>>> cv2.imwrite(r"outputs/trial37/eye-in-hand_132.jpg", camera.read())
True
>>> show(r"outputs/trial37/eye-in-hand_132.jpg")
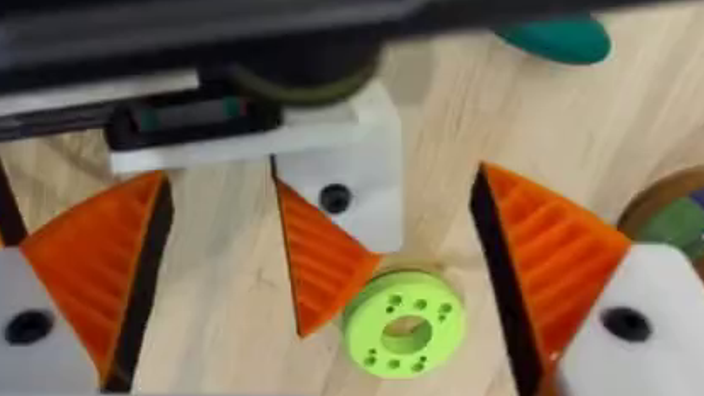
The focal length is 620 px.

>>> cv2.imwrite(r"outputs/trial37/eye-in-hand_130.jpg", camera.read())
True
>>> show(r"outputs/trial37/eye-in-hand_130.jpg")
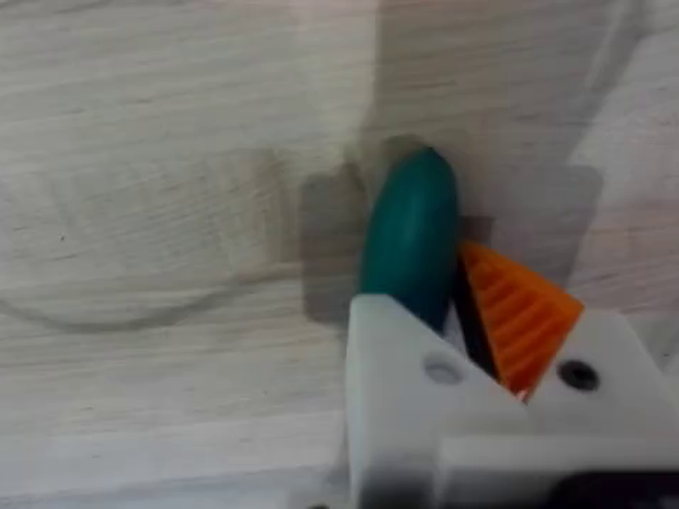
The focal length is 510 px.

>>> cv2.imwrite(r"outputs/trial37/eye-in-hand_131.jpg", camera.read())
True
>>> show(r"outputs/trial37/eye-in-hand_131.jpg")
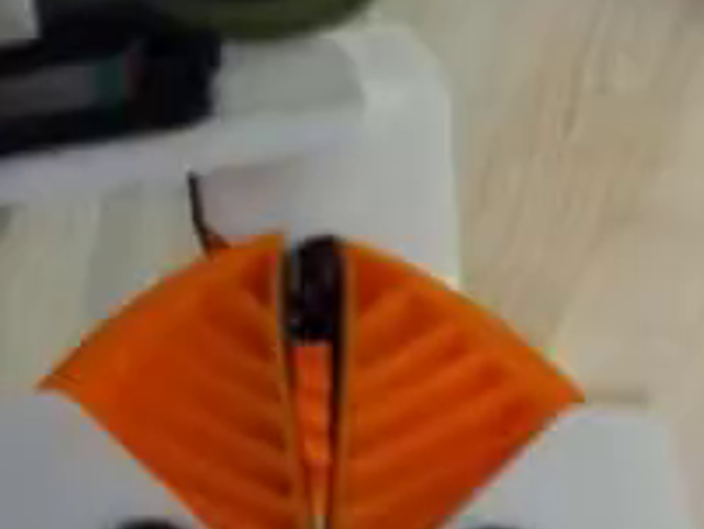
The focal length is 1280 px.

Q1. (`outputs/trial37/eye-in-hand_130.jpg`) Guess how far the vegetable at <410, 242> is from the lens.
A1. It's 0.179 m away.

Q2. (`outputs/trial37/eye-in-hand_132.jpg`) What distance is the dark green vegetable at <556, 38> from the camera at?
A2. Around 0.354 m.

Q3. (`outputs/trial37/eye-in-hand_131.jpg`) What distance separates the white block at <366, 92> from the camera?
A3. It's 0.206 m away.

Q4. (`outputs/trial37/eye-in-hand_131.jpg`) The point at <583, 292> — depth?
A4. It's 0.437 m away.

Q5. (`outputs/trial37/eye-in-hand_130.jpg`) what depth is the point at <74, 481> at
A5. It's about 0.244 m away.

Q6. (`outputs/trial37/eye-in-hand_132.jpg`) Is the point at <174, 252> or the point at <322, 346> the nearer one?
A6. Should be the point at <174, 252>.

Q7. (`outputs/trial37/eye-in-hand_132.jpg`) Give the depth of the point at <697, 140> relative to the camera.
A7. I'd estimate 0.439 m.

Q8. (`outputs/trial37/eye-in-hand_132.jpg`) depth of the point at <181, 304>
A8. 0.438 m.

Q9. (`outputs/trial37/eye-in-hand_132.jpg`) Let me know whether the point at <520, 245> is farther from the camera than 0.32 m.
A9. No.

